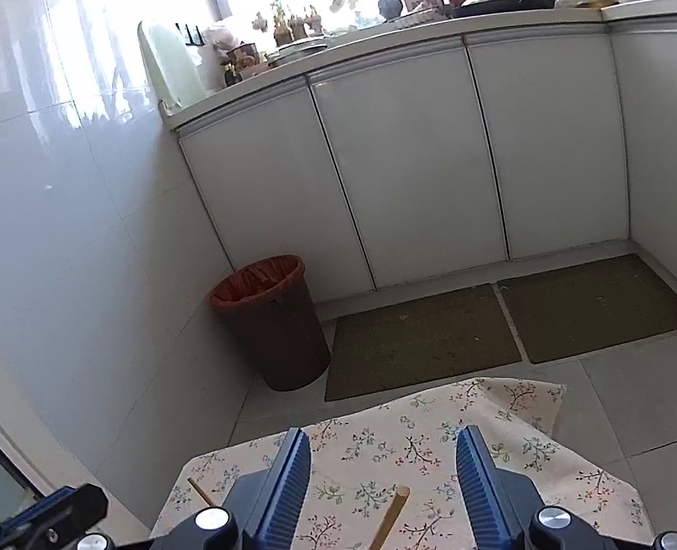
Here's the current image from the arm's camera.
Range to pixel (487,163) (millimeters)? Looks like 1033 millimeters.
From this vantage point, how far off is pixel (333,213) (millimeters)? Approximately 1153 millimeters.
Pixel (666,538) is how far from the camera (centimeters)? Roughly 5.2 centimeters from the viewpoint.
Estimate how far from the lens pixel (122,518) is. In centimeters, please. I'd say 46.7 centimeters.
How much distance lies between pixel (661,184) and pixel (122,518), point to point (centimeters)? The distance is about 129.4 centimeters.
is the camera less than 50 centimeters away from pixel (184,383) No
